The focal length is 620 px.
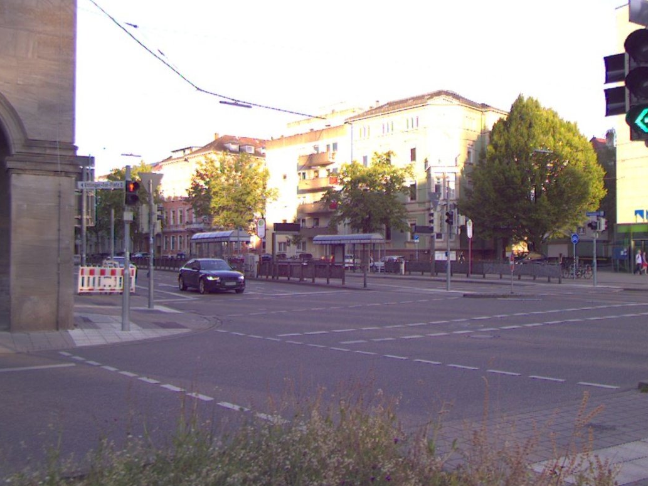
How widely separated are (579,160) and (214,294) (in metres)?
42.0

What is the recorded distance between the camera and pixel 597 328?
41.1ft

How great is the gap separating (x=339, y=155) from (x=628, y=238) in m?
32.5

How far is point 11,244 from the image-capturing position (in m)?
12.6

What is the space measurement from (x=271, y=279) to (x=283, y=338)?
66.7 feet

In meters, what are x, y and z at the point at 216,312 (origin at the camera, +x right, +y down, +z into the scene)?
(-3.03, 1.87, 17.35)

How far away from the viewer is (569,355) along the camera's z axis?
9437 mm

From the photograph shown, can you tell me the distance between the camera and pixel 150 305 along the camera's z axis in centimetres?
1901

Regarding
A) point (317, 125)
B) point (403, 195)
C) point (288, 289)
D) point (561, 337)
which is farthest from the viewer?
point (317, 125)

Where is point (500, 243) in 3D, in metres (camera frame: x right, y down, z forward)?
(18.81, 0.03, 65.78)

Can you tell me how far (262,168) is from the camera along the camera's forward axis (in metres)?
78.9

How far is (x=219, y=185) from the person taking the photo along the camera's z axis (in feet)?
247

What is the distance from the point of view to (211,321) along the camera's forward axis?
1514 centimetres

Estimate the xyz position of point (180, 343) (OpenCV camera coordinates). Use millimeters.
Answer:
(-2627, 1781, 11360)

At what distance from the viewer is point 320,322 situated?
1450 centimetres

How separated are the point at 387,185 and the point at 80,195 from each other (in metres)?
37.2

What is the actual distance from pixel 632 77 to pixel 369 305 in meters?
14.2

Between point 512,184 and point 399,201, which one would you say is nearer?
point 512,184

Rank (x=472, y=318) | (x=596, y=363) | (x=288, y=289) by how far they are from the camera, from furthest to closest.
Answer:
(x=288, y=289), (x=472, y=318), (x=596, y=363)

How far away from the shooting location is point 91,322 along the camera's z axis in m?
13.6

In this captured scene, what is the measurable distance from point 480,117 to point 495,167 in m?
13.8

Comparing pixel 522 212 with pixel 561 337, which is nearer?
pixel 561 337

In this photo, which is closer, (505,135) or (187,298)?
(187,298)
